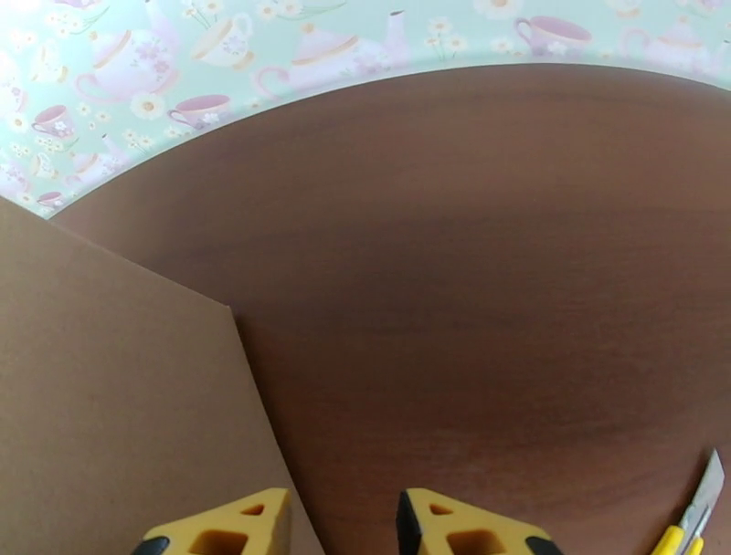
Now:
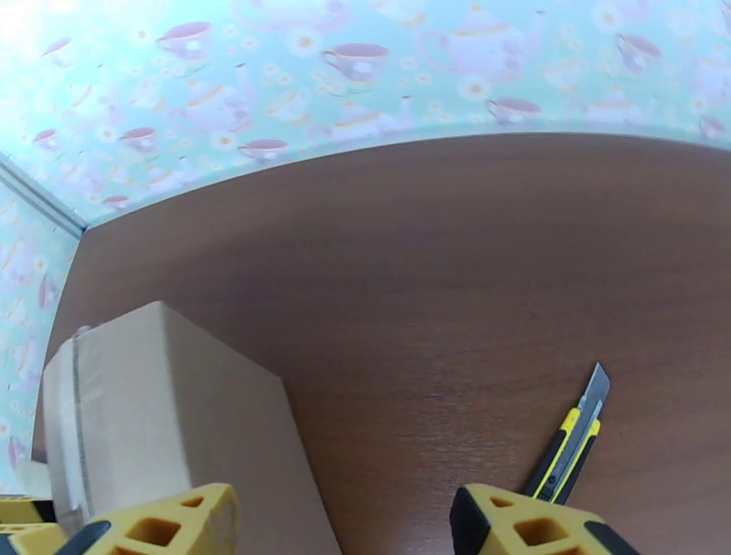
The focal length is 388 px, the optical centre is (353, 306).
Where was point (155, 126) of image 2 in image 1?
[65, 102]
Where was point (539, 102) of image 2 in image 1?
[590, 27]
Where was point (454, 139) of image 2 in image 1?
[474, 70]
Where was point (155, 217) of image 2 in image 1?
[79, 216]
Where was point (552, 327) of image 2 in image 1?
[658, 394]
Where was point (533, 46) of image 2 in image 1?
out of view
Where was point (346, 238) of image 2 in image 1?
[306, 234]
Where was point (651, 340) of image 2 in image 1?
out of view
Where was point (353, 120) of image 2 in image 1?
[318, 53]
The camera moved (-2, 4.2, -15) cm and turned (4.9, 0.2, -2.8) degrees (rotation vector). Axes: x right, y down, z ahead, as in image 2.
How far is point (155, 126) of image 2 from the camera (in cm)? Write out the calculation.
Match in image 1: (65, 102)
Lens distortion: too large to triangulate
Estimated depth ≈ 42.4 cm
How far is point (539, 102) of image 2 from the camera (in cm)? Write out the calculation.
Match in image 1: (590, 27)
Lens distortion: too large to triangulate
Estimated depth ≈ 35.3 cm
